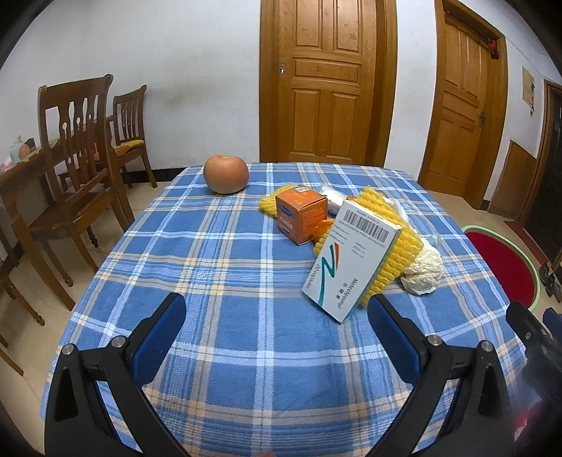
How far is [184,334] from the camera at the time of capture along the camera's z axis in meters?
0.156

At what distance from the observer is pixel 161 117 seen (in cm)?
137.8

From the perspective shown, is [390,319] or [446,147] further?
[446,147]

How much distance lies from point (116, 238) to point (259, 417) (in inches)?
58.89

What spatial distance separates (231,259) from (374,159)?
1.612 m

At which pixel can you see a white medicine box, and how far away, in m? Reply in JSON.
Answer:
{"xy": [351, 270], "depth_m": 0.156}

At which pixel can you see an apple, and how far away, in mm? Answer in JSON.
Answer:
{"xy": [226, 173], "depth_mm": 321}

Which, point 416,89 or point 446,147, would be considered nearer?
point 416,89

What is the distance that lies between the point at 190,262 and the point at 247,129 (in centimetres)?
147.0

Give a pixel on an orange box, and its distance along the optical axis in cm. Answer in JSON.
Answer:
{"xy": [301, 218], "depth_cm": 22.9}

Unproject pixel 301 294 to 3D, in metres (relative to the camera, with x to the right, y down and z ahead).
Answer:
(0.021, 0.057, 0.195)

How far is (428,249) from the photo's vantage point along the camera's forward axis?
17.9 centimetres

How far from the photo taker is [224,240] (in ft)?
0.843

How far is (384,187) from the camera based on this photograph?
385 millimetres

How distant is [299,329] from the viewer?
0.165 m

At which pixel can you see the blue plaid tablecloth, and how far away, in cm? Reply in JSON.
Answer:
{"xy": [210, 266], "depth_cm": 22.2}

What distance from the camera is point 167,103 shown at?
1.307 meters

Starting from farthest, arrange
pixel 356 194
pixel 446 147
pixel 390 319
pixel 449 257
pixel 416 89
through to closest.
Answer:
1. pixel 446 147
2. pixel 416 89
3. pixel 356 194
4. pixel 449 257
5. pixel 390 319

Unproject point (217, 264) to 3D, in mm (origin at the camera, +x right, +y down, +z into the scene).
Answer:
(-66, 34, 226)

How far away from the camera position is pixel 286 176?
0.414 metres

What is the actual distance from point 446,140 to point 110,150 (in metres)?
2.623
